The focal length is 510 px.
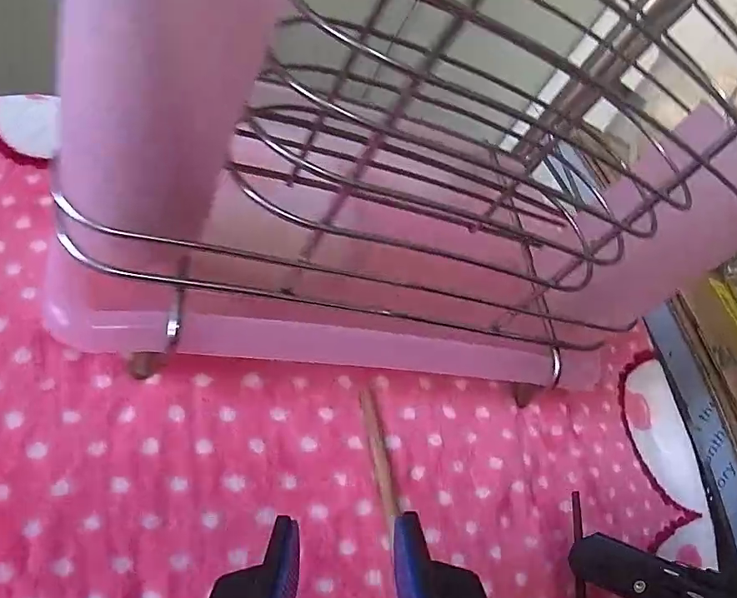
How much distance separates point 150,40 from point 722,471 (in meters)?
0.471

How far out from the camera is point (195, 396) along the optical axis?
0.186 m

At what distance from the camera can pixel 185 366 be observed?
0.630 ft

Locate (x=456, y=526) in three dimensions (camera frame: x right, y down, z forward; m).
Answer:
(0.038, 0.095, 0.199)

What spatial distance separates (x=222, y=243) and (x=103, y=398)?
0.237ft

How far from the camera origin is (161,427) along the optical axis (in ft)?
0.567

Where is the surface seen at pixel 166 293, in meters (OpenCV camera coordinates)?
(-0.068, -0.004, 0.165)

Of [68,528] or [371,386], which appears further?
[371,386]

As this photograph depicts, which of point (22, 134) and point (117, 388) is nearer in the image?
point (117, 388)

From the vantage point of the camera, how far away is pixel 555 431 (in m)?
0.260

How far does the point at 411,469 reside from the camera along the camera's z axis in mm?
208

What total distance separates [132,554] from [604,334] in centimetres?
23.0

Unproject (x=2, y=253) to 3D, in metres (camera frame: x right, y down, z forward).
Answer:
(-0.155, -0.028, 0.180)

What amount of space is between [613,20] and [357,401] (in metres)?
1.066

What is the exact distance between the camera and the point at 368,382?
224mm

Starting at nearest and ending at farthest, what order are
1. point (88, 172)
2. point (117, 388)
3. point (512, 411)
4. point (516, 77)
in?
1. point (88, 172)
2. point (117, 388)
3. point (512, 411)
4. point (516, 77)

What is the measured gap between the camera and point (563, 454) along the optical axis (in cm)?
25.2

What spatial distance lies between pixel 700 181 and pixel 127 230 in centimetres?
20.2

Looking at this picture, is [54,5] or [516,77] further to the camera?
[516,77]

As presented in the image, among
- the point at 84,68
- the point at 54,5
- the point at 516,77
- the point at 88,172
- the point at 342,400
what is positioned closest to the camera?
the point at 84,68

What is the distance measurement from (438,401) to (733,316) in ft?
1.373

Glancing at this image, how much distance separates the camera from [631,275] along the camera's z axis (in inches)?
8.10

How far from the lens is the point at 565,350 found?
0.788 ft
